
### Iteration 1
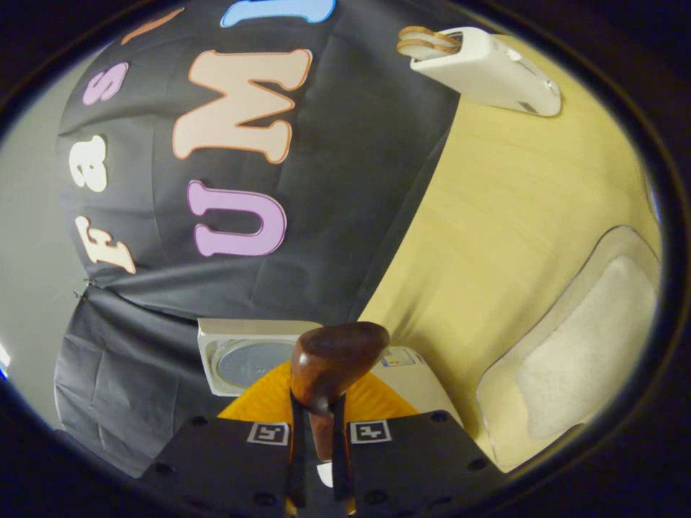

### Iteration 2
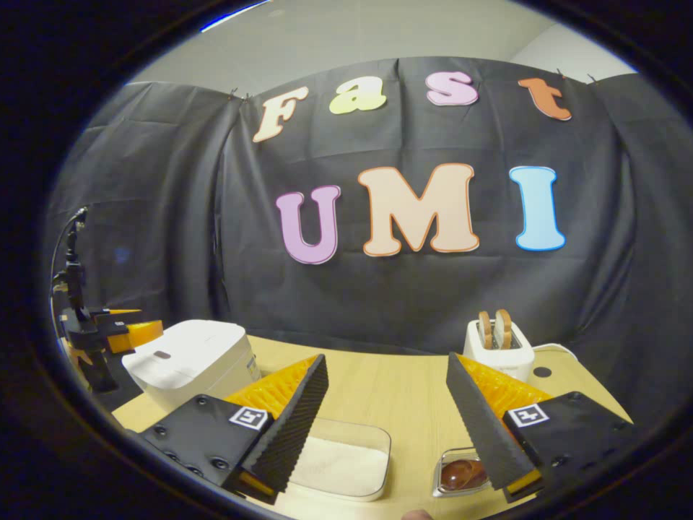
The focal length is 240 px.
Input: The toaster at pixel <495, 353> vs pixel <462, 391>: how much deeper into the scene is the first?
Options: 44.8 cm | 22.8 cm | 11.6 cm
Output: 22.8 cm
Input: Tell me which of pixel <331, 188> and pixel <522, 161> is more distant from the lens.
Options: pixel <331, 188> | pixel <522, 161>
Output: pixel <331, 188>
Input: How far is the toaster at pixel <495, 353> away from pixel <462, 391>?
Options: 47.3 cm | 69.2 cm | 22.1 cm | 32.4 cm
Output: 32.4 cm
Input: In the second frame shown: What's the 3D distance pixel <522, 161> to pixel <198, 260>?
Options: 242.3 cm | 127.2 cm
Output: 127.2 cm
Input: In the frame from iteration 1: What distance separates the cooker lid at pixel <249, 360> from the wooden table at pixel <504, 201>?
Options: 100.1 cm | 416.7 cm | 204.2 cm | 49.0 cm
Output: 49.0 cm
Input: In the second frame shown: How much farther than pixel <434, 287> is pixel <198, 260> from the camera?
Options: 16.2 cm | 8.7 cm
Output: 16.2 cm
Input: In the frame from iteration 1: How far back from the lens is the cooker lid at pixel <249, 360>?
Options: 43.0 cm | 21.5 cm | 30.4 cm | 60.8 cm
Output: 30.4 cm
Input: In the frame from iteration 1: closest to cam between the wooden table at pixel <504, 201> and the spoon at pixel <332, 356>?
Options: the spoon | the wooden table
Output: the spoon
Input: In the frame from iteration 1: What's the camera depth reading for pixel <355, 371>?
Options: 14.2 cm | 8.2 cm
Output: 8.2 cm
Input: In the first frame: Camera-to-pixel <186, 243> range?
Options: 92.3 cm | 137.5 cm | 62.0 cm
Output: 62.0 cm
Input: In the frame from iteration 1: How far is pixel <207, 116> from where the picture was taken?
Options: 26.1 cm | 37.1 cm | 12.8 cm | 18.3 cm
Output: 37.1 cm
